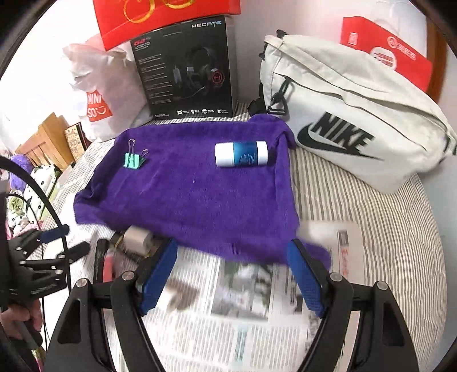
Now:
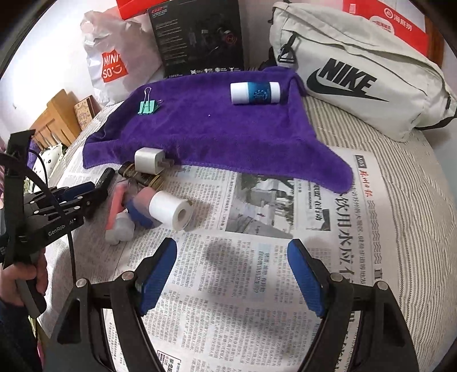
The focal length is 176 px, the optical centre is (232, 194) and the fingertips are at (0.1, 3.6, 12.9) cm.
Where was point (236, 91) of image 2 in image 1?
[221, 155]
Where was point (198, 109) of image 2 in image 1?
[183, 170]
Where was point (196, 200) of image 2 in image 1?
[184, 283]
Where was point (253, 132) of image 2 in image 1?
[238, 208]
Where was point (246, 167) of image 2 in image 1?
[229, 255]
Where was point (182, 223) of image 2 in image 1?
[174, 306]
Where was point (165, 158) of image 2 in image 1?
[153, 238]
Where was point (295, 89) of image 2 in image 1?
[284, 148]
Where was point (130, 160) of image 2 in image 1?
[119, 230]
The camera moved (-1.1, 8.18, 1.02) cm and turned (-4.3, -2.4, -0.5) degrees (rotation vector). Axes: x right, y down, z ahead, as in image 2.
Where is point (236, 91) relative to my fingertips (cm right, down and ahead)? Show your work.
In image 1: (221, 155)
Lens distortion: too large to triangulate
Depth by eye ≈ 23.2 cm
Right of the camera ≈ 0.6 cm
Down from the camera ≈ -15.5 cm
From the fingertips = (right, down, depth) - fingertips = (0.6, -15.5, 23.2) - (0.1, 3.6, 12.9) = (0.5, -19.1, 10.3) cm
Would closing now pinch that exact spot? no
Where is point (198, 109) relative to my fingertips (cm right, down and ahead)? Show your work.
In image 1: (183, 170)
Lens distortion: too large to triangulate
Depth by eye ≈ 26.3 cm
Right of the camera ≈ -5.7 cm
Down from the camera ≈ -14.1 cm
From the fingertips = (right, down, depth) - fingertips = (-5.7, -14.1, 26.3) - (0.1, 3.6, 12.9) = (-5.8, -17.7, 13.4) cm
Would closing now pinch that exact spot? no
